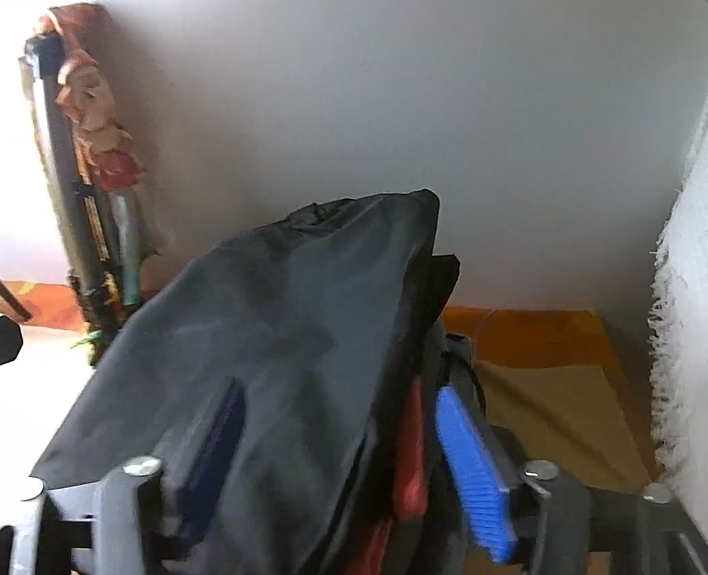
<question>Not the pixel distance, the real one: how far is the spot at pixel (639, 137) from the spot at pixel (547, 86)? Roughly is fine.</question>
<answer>The distance is about 4 inches.</answer>
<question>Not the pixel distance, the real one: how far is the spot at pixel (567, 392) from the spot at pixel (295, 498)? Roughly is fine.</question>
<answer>The distance is about 12 inches.</answer>
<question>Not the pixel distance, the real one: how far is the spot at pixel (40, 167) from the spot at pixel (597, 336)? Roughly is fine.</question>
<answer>The distance is about 24 inches.</answer>
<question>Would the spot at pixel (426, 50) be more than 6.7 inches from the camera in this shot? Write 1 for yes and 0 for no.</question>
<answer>1</answer>
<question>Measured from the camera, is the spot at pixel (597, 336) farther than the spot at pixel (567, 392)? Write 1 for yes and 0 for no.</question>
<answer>1</answer>
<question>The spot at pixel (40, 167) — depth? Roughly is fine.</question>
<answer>It's roughly 13 inches from the lens.</answer>
